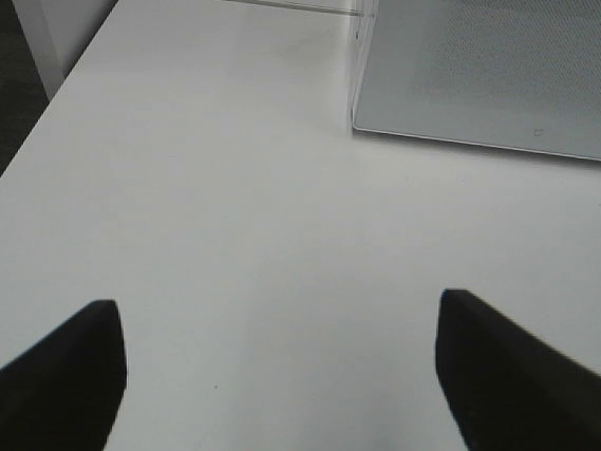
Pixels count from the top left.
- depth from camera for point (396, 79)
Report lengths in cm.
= 47.0
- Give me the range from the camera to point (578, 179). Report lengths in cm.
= 52.0
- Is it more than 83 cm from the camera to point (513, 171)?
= No
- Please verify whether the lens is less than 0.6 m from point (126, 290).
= Yes
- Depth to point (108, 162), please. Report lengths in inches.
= 19.4
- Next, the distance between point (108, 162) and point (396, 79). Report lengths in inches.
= 11.1
